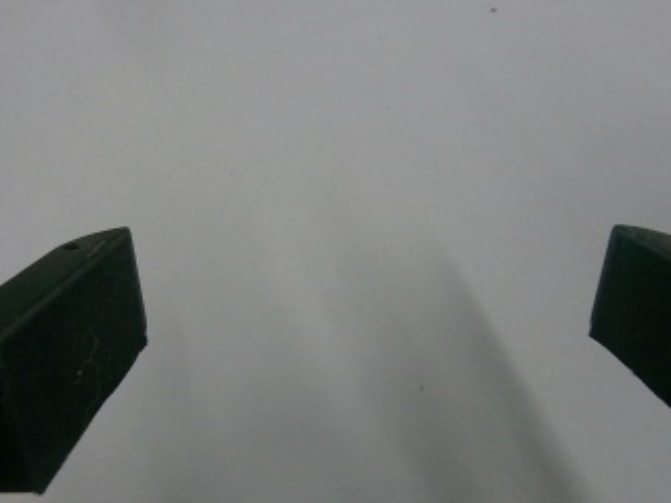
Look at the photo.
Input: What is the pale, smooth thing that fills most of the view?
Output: It is a plain, flat surface, probably a white tabletop.
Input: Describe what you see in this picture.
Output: Two dark gripper fingers stand open on either side of a plain, pale surface with soft shadows and a few tiny specks on it.
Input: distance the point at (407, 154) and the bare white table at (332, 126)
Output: Straight line: 3.1cm.
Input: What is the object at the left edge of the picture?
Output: It is one of the gripper's fingers.
